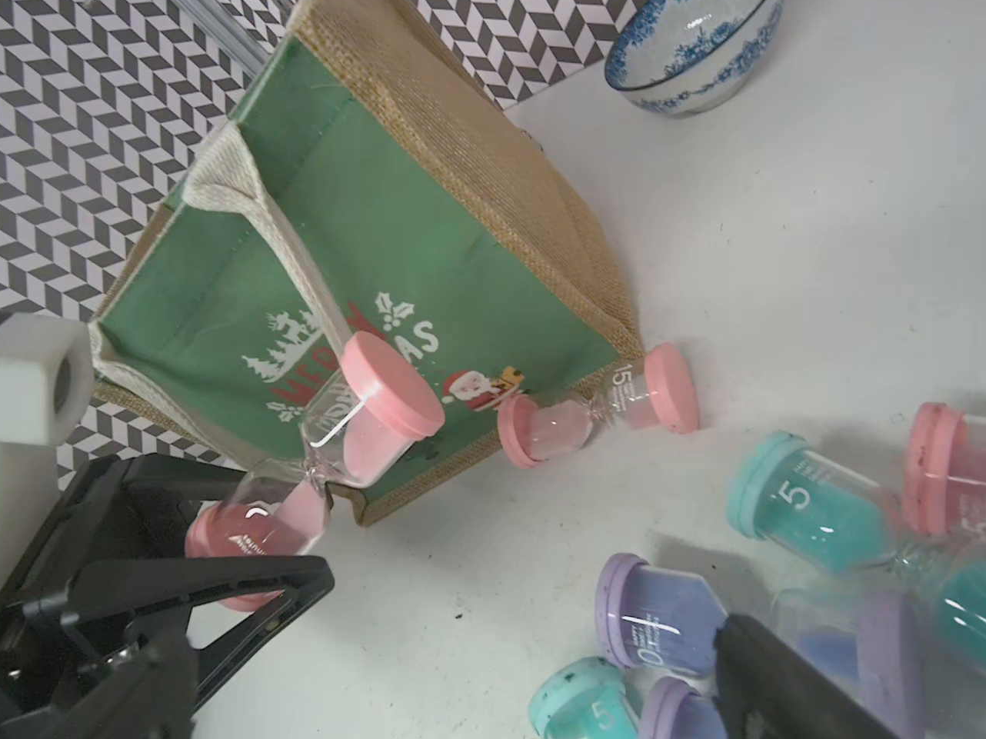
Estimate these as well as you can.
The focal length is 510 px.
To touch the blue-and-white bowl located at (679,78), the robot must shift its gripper 174 millimetres right, 92 millimetres up and 336 millimetres forward.
